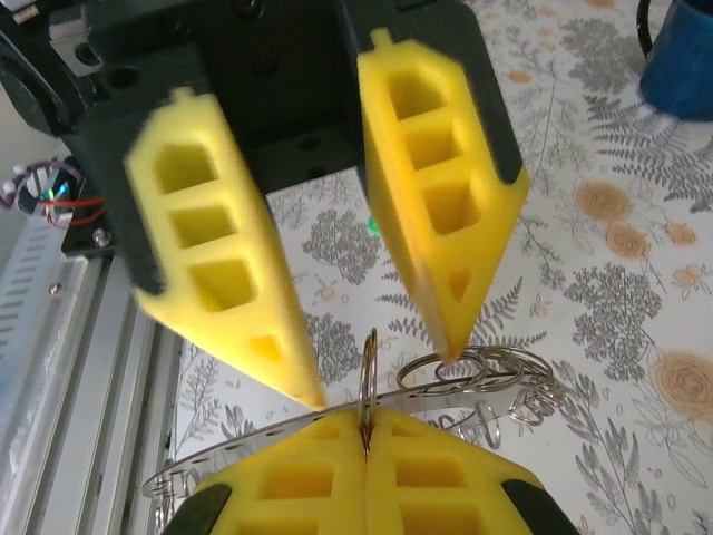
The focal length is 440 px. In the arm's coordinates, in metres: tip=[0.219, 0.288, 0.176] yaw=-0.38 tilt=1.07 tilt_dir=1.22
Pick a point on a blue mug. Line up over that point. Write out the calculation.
Blue mug: at (676, 80)
Going straight down, the gripper lands at: (381, 521)
Error right in the picture ~ 0.261 m
Error up in the picture ~ 0.308 m
Picture right, in the arm's axes = (cos(yaw), sin(yaw)) = (cos(-0.38), sin(-0.38)) = (0.929, -0.371)
Picture up, in the arm's axes = (-sin(yaw), cos(yaw)) = (0.371, 0.929)
Move = error right * picture right + error up * picture up = 0.261 * (0.929, -0.371) + 0.308 * (0.371, 0.929) = (0.357, 0.189) m
New position = tip + move = (0.219, 0.288) + (0.357, 0.189) = (0.576, 0.477) m
Length of the move = sqrt(0.357**2 + 0.189**2) = 0.404 m
Lined up before moving (within 0.02 m)? 0.404 >= 0.02, so no
